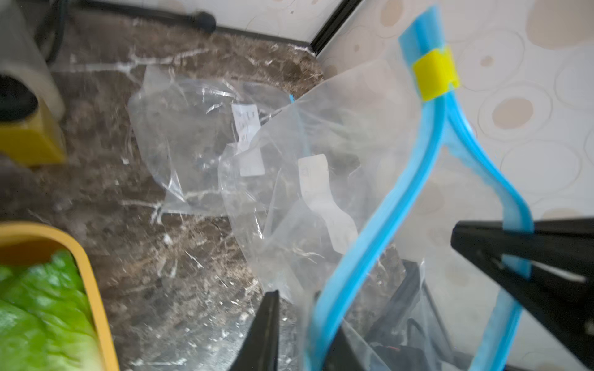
Query: How far away from the viewer does pixel x=394, y=256 sit?
Options: 597 mm | 908 mm
Result: 597 mm
Query: i need the depth for pixel x=118, y=193
Options: 153 mm | 82 mm | 43 mm | 287 mm
Result: 287 mm
Query: With pixel x=150, y=257 as zero, what's the depth of pixel x=529, y=162?
Options: 134 mm | 85 mm
Result: 134 mm
Query: Checking: how far is pixel x=519, y=268 from my camera right now?
Options: 214 mm | 126 mm
Result: 126 mm
